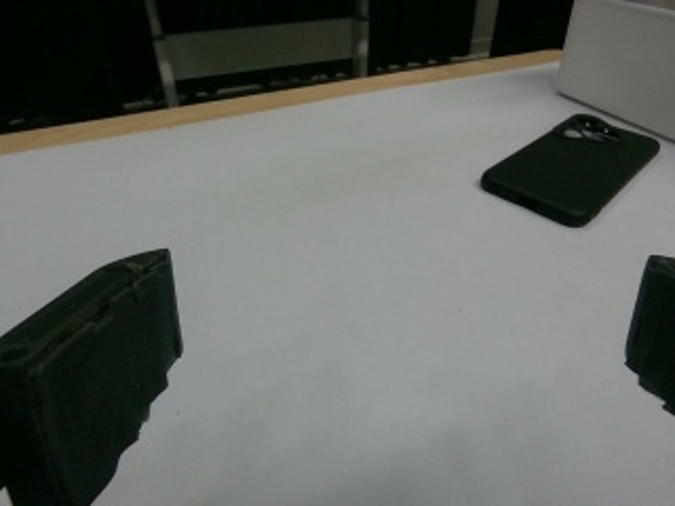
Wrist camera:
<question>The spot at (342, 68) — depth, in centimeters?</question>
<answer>Roughly 191.5 cm from the viewpoint.</answer>
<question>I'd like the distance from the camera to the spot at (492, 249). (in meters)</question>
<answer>Close to 0.262 m.</answer>
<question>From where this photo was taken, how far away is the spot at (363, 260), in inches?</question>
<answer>The camera is 10.0 in from the spot at (363, 260).</answer>
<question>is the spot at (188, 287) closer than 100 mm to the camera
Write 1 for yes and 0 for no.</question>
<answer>0</answer>
